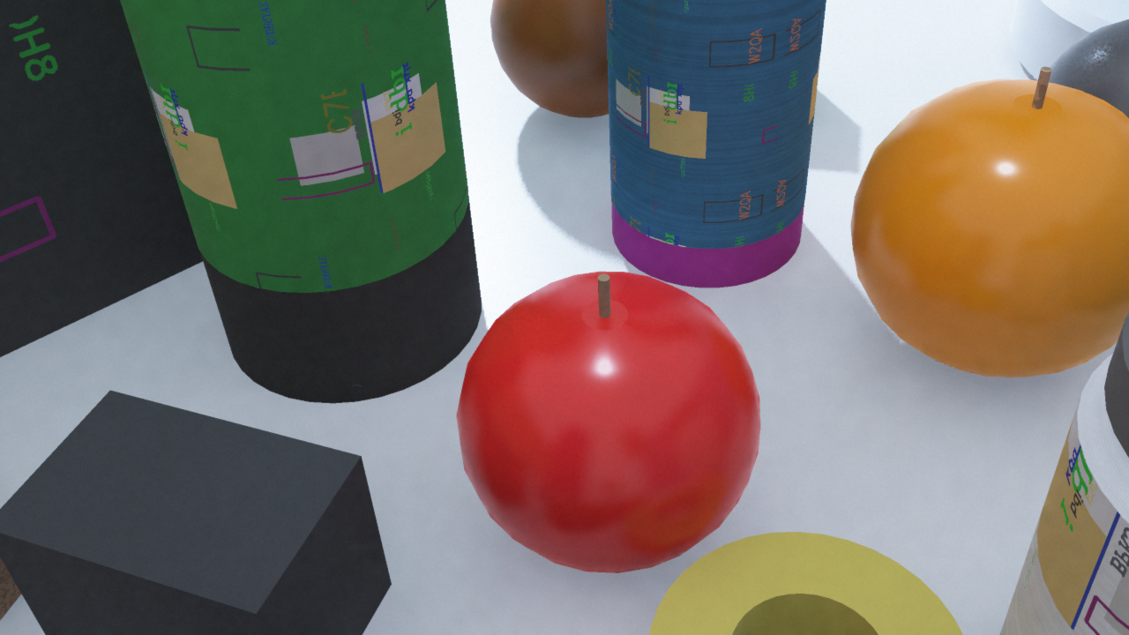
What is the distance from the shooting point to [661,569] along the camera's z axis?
10.97 inches

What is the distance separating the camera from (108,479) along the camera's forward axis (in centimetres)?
24.8

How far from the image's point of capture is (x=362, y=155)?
279mm

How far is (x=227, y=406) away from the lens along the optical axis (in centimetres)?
32.7

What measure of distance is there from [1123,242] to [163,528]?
223mm

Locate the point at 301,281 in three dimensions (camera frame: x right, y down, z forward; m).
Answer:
(-0.067, -0.009, 0.298)

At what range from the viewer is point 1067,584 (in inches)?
7.88

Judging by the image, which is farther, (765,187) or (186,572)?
(765,187)

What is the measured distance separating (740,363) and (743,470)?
0.023m

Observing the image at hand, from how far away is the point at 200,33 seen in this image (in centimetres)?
25.4

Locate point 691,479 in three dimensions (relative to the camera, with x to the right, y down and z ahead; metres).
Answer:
(0.026, 0.033, 0.243)

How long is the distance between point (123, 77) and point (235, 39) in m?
0.093

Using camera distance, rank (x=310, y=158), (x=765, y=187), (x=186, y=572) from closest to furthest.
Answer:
(x=186, y=572)
(x=310, y=158)
(x=765, y=187)

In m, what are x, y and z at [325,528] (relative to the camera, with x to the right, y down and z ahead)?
(-0.049, 0.043, 0.241)

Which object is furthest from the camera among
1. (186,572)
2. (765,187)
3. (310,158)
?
(765,187)

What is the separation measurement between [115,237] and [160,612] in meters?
0.153

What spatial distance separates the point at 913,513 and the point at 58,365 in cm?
24.2

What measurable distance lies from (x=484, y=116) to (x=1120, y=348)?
0.950ft

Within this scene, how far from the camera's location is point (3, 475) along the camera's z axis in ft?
1.022

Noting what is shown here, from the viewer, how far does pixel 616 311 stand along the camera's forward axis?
25.2 cm

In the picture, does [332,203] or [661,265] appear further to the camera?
[661,265]

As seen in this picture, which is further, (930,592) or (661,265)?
(661,265)

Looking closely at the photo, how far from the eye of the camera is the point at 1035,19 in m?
0.425
